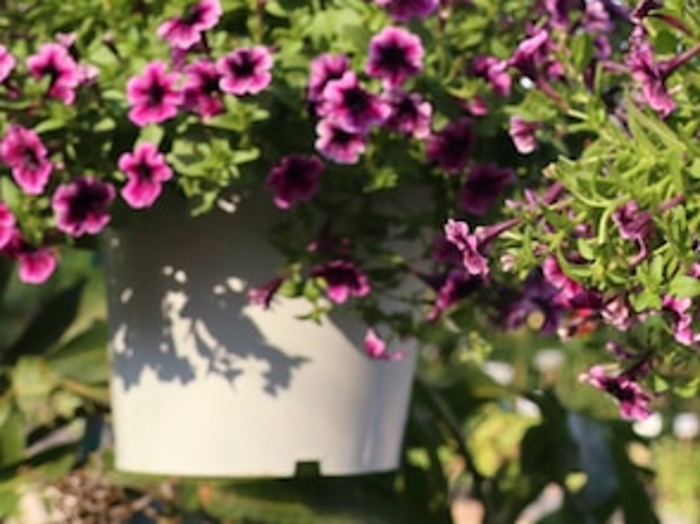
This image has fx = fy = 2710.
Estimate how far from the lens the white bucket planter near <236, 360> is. 5.7 feet
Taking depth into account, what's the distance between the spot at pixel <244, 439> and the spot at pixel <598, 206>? 1.5 feet
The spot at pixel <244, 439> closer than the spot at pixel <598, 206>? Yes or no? no
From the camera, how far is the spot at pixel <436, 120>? 5.5 feet
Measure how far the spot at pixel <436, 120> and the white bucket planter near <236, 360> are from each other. 0.7 feet
